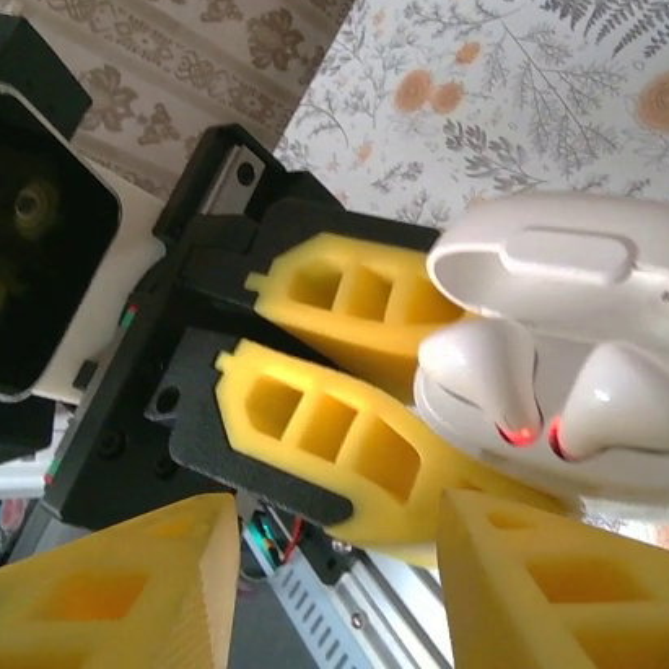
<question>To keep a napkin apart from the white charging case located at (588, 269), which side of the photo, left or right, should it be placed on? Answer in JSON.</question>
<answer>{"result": "left"}</answer>
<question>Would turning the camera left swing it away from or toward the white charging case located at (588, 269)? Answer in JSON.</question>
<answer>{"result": "away from"}</answer>
